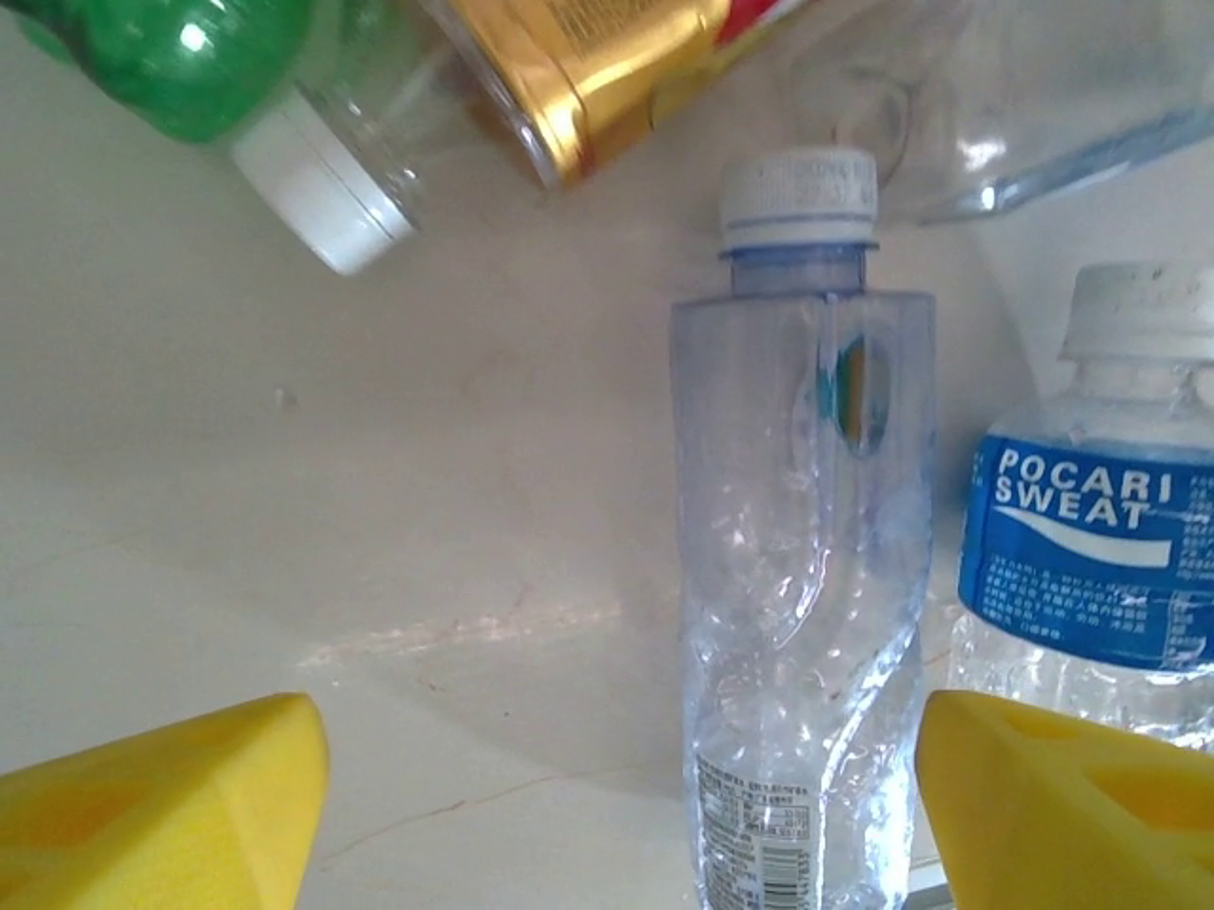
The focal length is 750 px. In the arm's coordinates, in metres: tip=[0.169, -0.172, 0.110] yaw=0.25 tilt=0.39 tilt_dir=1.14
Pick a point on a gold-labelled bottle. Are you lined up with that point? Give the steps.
Gold-labelled bottle: at (607, 67)
Going straight down, the gripper lands at: (522, 541)
Offset right in the image ≈ 0.010 m
Offset up in the image ≈ 0.092 m
Image right, in the arm's axes = (cos(yaw), sin(yaw)) = (cos(0.25), sin(0.25)) = (0.969, 0.247)
Image up, in the arm's axes = (-sin(yaw), cos(yaw)) = (-0.247, 0.969)
Move = offset right * image right + offset up * image up = 0.010 * (0.969, 0.247) + 0.092 * (-0.247, 0.969) = (-0.013, 0.092) m
Goal = tip + move = (0.169, -0.172) + (-0.013, 0.092) = (0.156, -0.080) m
Length of the move = sqrt((-0.013)^2 + 0.092^2) = 0.093 m
Lined up (within 0.02 m)? 0.093 >= 0.02, so no
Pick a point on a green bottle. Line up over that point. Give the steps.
Green bottle: at (181, 57)
Going straight down, the gripper lands at: (522, 541)
Offset right in the image ≈ -0.056 m
Offset up in the image ≈ 0.094 m
Image right, in the arm's axes = (cos(yaw), sin(yaw)) = (cos(0.25), sin(0.25)) = (0.969, 0.247)
Image up, in the arm's axes = (-sin(yaw), cos(yaw)) = (-0.247, 0.969)
Move = offset right * image right + offset up * image up = -0.056 * (0.969, 0.247) + 0.094 * (-0.247, 0.969) = (-0.077, 0.077) m
Goal = tip + move = (0.169, -0.172) + (-0.077, 0.077) = (0.092, -0.095) m
Length of the move = sqrt((-0.077)^2 + 0.077^2) = 0.109 m
Lined up before the move (within 0.02 m)? 0.109 >= 0.02, so no
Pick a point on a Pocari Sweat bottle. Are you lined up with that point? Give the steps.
Pocari Sweat bottle: at (1101, 550)
Going straight down, the gripper lands at: (522, 541)
Offset right in the image ≈ 0.118 m
Offset up in the image ≈ 0.003 m
Image right, in the arm's axes = (cos(yaw), sin(yaw)) = (cos(0.25), sin(0.25)) = (0.969, 0.247)
Image up, in the arm's axes = (-sin(yaw), cos(yaw)) = (-0.247, 0.969)
Move = offset right * image right + offset up * image up = 0.118 * (0.969, 0.247) + 0.003 * (-0.247, 0.969) = (0.114, 0.032) m
Goal = tip + move = (0.169, -0.172) + (0.114, 0.032) = (0.283, -0.140) m
Length of the move = sqrt(0.114^2 + 0.032^2) = 0.118 m
Lined up (within 0.02 m)? 0.118 >= 0.02, so no
